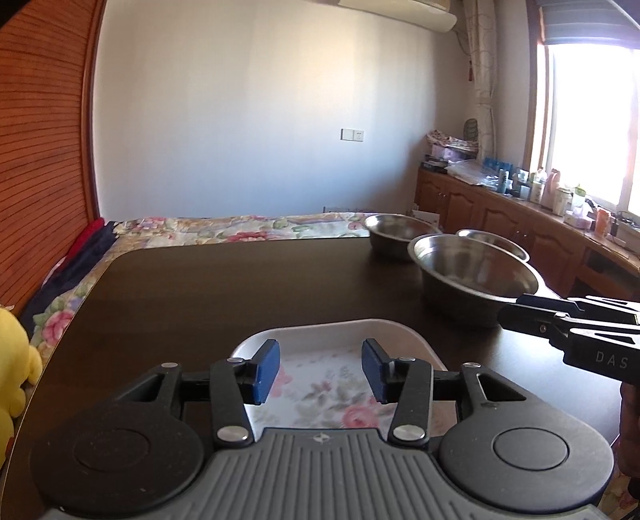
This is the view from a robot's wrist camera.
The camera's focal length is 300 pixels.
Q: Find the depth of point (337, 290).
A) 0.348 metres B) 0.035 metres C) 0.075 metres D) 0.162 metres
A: A)
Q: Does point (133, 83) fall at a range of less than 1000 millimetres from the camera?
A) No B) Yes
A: A)
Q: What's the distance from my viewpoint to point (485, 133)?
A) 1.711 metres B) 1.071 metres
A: A)
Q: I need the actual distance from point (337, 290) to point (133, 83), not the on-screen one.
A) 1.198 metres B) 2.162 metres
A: B)
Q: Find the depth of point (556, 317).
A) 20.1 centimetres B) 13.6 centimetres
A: B)
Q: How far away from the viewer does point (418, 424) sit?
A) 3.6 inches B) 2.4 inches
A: B)
